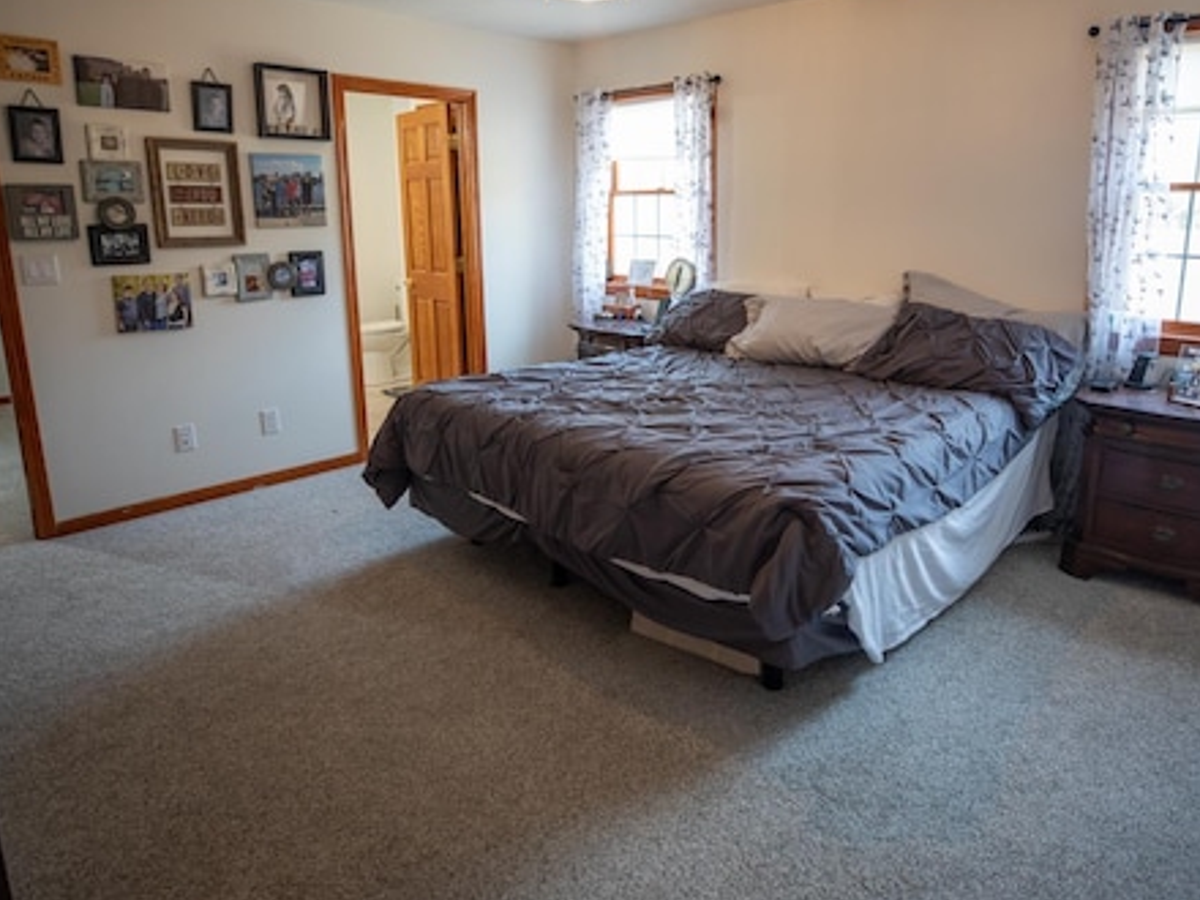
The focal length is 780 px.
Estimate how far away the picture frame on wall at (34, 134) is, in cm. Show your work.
Edges: (34, 106), (34, 164)
True size ≈ 24.1 cm
Size in pixels = 164 - 106 = 58 px
Depth = focal length * true size / size in pixels = 780 * 24.1 / 58 = 324.1 cm
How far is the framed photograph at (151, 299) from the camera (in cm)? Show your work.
Edges: (112, 303), (193, 303)
True size ≈ 37.7 cm
Size in pixels = 193 - 112 = 81 px
Depth = focal length * true size / size in pixels = 780 * 37.7 / 81 = 363.0 cm
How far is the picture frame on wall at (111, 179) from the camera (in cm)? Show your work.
Edges: (80, 181), (144, 180)
True size ≈ 28.4 cm
Size in pixels = sqrt((144 - 80)^2 + (181 - 180)^2) = 64 px
Depth = focal length * true size / size in pixels = 780 * 28.4 / 64 = 346.1 cm
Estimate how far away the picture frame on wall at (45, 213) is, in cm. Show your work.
Edges: (4, 212), (77, 213)
True size ≈ 30.4 cm
Size in pixels = sqrt((77 - 4)^2 + (213 - 212)^2) = 73 px
Depth = focal length * true size / size in pixels = 780 * 30.4 / 73 = 324.8 cm
